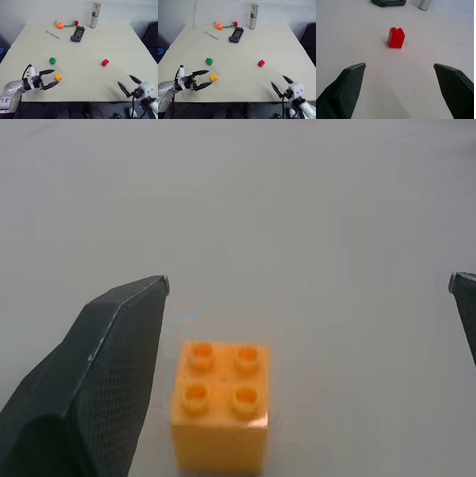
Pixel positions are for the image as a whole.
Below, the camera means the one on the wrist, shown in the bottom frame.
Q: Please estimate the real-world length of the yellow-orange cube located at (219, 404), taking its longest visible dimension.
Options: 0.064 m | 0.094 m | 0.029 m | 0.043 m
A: 0.043 m
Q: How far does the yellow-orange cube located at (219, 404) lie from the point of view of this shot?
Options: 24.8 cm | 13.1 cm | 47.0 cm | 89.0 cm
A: 13.1 cm
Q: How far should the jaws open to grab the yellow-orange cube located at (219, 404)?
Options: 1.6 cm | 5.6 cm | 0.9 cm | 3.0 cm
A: 3.0 cm
